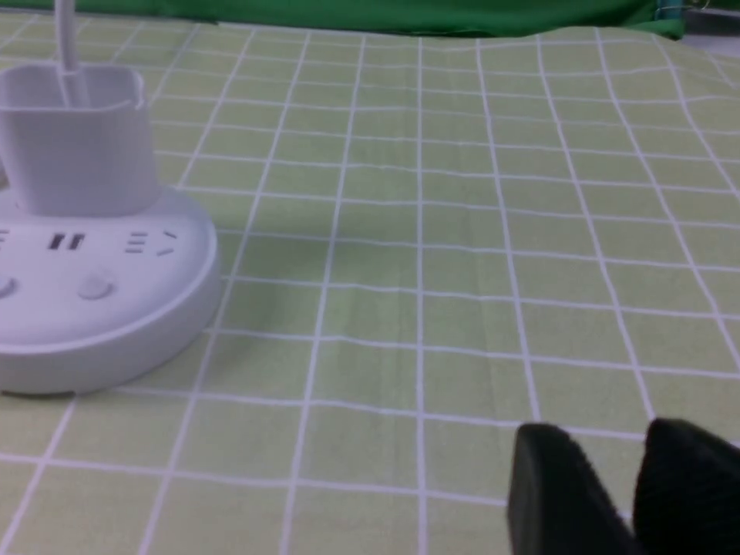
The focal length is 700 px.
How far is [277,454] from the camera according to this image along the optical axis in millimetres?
274

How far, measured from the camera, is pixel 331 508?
257 mm

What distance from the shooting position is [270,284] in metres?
0.353

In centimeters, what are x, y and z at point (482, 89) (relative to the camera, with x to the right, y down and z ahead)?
(8.6, -14.3, 53.9)

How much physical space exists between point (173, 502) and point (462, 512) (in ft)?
0.350

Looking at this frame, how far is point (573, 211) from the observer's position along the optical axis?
41.8cm

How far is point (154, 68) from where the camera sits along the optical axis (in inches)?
21.09

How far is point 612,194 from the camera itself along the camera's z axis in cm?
43.4

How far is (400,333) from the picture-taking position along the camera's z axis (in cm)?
33.1

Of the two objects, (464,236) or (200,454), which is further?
(464,236)

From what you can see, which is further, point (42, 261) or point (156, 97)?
point (156, 97)

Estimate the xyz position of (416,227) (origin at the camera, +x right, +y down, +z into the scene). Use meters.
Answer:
(0.027, -0.029, 0.399)

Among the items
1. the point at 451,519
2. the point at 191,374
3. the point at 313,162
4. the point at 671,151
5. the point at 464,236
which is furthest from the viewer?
the point at 671,151

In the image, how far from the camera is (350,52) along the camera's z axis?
0.584 meters

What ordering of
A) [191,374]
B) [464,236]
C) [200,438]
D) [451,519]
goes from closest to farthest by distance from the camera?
[451,519]
[200,438]
[191,374]
[464,236]

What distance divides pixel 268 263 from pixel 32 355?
0.422ft

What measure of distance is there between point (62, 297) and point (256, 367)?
86mm

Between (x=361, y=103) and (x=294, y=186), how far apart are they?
12.2cm

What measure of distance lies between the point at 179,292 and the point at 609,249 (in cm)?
23.3

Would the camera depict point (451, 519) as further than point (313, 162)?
No

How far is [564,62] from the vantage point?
57.5 cm

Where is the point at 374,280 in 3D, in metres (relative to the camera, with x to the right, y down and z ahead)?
(0.002, 0.002, 0.360)
